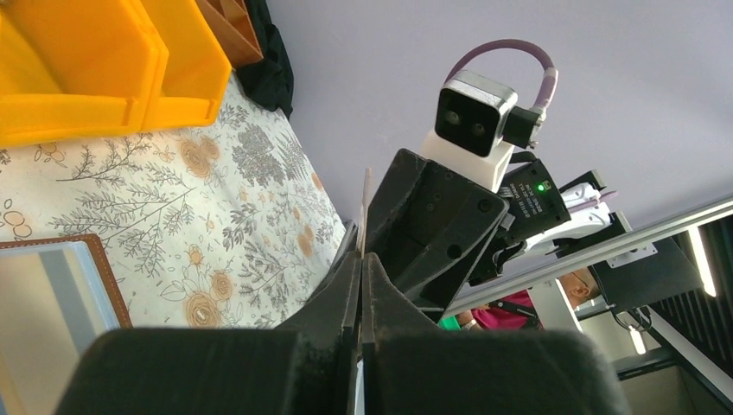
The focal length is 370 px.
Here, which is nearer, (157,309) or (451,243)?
(451,243)

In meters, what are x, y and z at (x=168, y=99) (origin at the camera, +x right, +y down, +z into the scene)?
(-0.166, -0.093, 0.306)

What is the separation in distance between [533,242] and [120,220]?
375 mm

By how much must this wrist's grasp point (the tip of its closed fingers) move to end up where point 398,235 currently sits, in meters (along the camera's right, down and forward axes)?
(0.021, -0.004, 0.085)

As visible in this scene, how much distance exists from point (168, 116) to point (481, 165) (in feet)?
0.854

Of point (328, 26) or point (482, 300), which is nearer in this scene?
point (328, 26)

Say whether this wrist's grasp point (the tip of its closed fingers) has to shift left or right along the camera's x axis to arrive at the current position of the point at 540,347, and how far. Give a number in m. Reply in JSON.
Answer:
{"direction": "right", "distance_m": 0.017}

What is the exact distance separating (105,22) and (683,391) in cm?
592.4

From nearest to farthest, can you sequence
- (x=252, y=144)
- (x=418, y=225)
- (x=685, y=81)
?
(x=418, y=225), (x=252, y=144), (x=685, y=81)

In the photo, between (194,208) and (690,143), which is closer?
(194,208)

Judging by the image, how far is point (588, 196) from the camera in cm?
46.7

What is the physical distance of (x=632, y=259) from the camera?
0.944 meters

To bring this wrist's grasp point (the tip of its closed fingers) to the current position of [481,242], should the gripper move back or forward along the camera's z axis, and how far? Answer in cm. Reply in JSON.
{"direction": "forward", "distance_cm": 7.4}

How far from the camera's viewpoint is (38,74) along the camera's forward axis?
258 mm

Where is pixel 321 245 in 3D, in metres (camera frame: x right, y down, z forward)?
(-0.080, 0.057, 0.631)

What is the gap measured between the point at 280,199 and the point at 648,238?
801mm

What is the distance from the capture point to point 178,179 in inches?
14.03

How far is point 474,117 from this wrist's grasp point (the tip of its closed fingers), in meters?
0.124

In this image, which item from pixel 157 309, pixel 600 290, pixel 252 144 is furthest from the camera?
pixel 600 290

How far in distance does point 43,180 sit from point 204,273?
139mm

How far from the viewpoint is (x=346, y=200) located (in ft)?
2.851

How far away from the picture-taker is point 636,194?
808mm

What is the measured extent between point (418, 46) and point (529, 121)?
24.12 inches

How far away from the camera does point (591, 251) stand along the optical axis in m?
0.836

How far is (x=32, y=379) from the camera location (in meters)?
0.176

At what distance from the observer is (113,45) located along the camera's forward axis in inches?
10.27

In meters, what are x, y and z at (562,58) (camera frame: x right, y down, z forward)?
(0.391, -0.309, 0.741)
